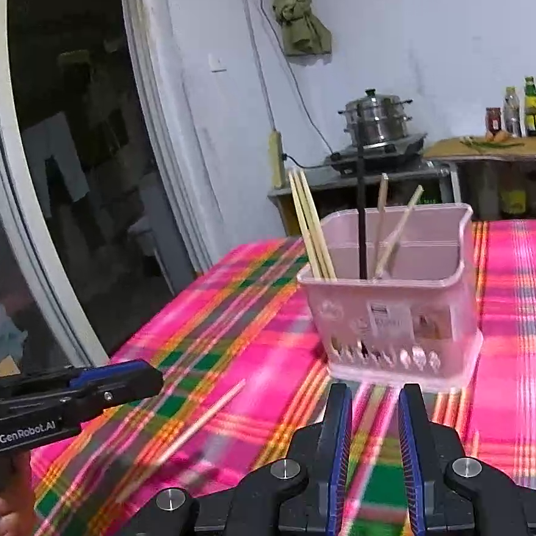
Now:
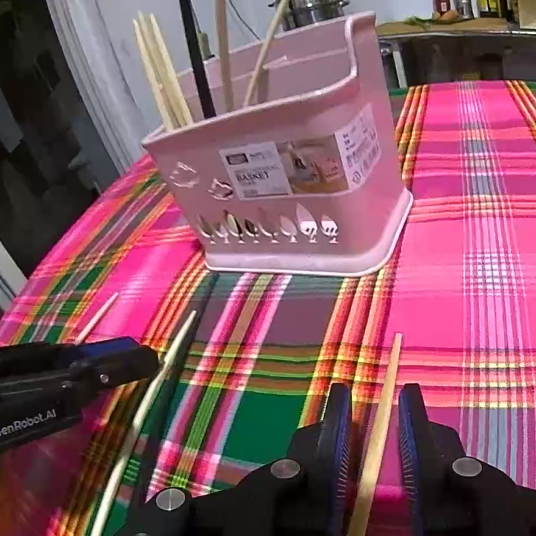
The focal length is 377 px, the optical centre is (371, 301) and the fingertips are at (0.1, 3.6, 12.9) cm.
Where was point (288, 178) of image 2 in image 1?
[414, 329]
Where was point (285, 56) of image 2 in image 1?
[412, 237]
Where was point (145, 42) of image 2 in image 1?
[299, 198]
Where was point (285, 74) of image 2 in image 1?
[412, 251]
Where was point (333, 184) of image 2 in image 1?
[443, 336]
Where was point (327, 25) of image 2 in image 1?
[443, 217]
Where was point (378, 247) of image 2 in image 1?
[462, 373]
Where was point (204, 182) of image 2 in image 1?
[346, 318]
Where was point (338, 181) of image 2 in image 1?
[447, 335]
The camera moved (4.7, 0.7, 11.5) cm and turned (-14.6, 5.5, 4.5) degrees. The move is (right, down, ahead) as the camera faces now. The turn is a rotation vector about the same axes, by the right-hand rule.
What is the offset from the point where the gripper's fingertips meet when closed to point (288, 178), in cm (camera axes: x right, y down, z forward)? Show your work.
In image 1: (414, 329)
Lens distortion: small
Without the rotation = (414, 329) rotated by (14.6, -5.5, -4.5) degrees = (376, 230)
Parallax in x = 376 − 288 = 88 px
Pixels from centre = 376 − 371 = 5 px
Depth = (focal length × move right − pixels from centre × move ahead) ÷ parallax = (377 × 4.7 − 5 × 11.5) ÷ 88 = (1771.9 − 57.5) ÷ 88 = 1714.4 ÷ 88 = 19.5 cm
Right of the camera ≈ -4.5 cm
Down from the camera ≈ -6.7 cm
Offset = (right, down, depth) − fingertips = (-4.5, -6.7, 19.5) − (0.1, 3.6, 12.9) = (-4.6, -10.3, 6.6) cm
Would the fingertips close on that exact spot? no
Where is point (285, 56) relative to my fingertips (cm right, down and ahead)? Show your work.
In image 1: (412, 237)
Lens distortion: too large to triangulate
Estimated depth ≈ 21.7 cm
Right of the camera ≈ -6.0 cm
Down from the camera ≈ -17.1 cm
Offset = (right, down, depth) − fingertips = (-6.0, -17.1, 21.7) − (0.1, 3.6, 12.9) = (-6.1, -20.7, 8.8) cm
Would the fingertips close on that exact spot? no
